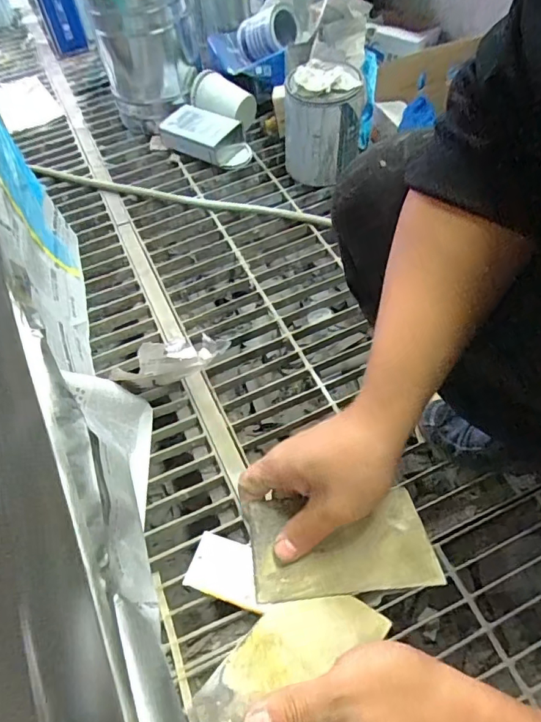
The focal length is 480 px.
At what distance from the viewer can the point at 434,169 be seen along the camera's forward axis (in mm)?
358

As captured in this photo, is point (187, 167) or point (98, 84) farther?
point (98, 84)

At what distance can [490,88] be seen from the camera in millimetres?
333

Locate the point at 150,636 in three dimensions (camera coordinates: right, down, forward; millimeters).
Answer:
(-111, 253, 436)

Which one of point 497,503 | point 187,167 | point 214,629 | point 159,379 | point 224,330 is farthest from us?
point 187,167

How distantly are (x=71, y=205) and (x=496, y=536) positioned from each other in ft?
3.489

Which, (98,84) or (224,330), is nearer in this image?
(224,330)

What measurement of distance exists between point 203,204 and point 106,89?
1.697 feet

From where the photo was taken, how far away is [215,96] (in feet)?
3.740

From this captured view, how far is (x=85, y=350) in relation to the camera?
2.845 ft

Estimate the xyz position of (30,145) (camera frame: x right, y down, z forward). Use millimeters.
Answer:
(-603, -540, 1199)

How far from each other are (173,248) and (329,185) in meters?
0.376

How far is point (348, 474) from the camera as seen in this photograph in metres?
0.334

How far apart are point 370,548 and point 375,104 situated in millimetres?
959

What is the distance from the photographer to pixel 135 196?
1119 mm

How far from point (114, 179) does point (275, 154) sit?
15.26 inches

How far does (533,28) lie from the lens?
0.999 feet

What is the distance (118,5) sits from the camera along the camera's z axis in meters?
0.922

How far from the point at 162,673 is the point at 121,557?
133 mm

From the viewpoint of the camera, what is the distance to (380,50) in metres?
1.136

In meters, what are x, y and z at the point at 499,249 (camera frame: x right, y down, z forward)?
(0.165, -0.081, 0.358)

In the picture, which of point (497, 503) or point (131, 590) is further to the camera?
point (497, 503)

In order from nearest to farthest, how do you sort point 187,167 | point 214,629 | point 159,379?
point 214,629, point 159,379, point 187,167
